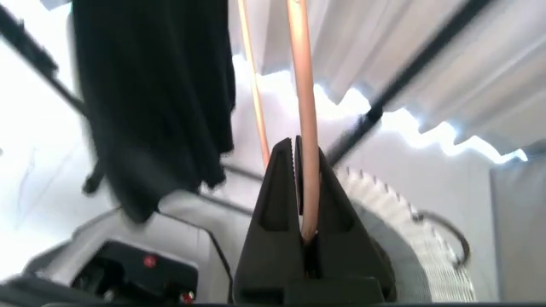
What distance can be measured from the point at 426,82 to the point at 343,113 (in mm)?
352

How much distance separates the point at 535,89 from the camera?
961 millimetres

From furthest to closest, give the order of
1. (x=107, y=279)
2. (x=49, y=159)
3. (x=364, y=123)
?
(x=49, y=159) → (x=107, y=279) → (x=364, y=123)

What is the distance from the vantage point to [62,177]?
40.48 inches

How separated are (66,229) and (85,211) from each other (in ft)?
0.27

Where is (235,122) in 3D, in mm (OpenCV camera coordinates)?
(-154, -135, 1206)

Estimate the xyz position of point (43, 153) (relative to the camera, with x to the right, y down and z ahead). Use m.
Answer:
(-0.876, 0.003, 1.044)

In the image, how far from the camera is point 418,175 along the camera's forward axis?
1.21m

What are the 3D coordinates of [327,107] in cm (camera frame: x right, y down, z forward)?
(25.4, -21.1, 125.5)

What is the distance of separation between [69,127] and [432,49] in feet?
4.14

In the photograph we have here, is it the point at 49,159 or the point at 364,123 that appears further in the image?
the point at 49,159

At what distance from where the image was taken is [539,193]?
3.521ft

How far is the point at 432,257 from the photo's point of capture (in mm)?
696

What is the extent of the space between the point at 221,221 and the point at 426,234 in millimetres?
694

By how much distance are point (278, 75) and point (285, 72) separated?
0.125 ft

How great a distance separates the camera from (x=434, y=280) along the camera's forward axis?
70.8 centimetres

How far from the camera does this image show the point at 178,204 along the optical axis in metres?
1.05

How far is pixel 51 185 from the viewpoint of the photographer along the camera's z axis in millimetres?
1015

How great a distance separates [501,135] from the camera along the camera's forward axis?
48.01 inches

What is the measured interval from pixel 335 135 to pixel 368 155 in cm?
16.8

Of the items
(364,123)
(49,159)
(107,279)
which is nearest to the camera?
(364,123)

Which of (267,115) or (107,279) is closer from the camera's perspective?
(107,279)

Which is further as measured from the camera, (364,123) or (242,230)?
(242,230)
